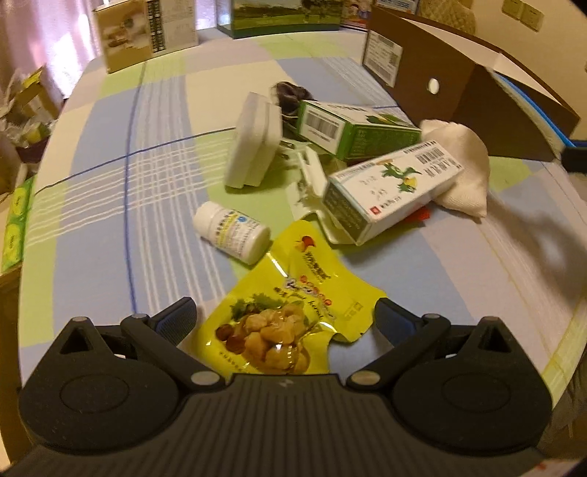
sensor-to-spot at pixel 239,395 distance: 5.4 cm.
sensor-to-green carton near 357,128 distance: 18.1 cm.
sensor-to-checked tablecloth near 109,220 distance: 19.6 cm.
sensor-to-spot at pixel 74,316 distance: 14.8 cm.
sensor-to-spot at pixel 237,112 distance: 28.5 cm.
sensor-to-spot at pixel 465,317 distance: 16.5 cm.
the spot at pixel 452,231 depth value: 20.9 cm.
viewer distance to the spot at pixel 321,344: 13.6 cm.
